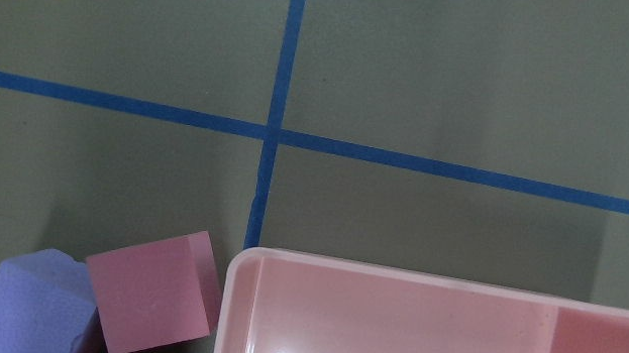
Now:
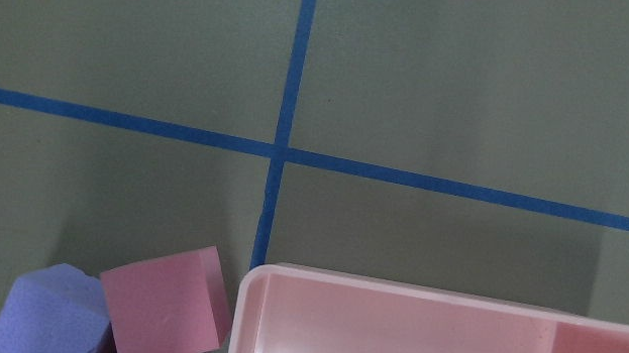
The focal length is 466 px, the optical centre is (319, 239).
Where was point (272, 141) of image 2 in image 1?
[264, 123]
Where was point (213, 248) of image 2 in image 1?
[205, 233]
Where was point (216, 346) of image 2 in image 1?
[206, 332]
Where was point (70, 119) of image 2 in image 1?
[56, 100]
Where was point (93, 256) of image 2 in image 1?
[82, 241]
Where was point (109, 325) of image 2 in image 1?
[96, 311]
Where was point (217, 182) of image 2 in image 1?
[208, 164]
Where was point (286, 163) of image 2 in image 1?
[279, 146]
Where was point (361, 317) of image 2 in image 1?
[357, 303]
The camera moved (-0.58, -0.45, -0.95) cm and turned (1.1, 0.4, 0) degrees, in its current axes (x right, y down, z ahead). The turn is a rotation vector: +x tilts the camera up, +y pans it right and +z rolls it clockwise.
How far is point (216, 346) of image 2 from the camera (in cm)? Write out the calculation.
In image 1: (206, 332)
Lens distortion: small
Without the rotation = (206, 332) rotated by (-1.1, -0.4, 0) degrees = (202, 342)
Shift in x = 202 - 216 = -14 px
Pixels from centre = 202 - 319 = -117 px
Depth = (focal length × move right - pixels from centre × move ahead) / shift = (466 × (-0.58) - (-117) × (-0.95)) / (-14) = (-270.28 - 111.15) / (-14) = -381.43 / (-14) = 27.2 cm
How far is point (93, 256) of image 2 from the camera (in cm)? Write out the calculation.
In image 1: (82, 241)
Lens distortion: small
Without the rotation = (82, 241) rotated by (-1.1, -0.4, 0) degrees = (78, 250)
Shift in x = 78 - 93 = -15 px
Pixels from centre = 78 - 319 = -241 px
Depth = (focal length × move right - pixels from centre × move ahead) / shift = (466 × (-0.58) - (-241) × (-0.95)) / (-15) = (-270.28 - 228.95) / (-15) = -499.23 / (-15) = 33.3 cm
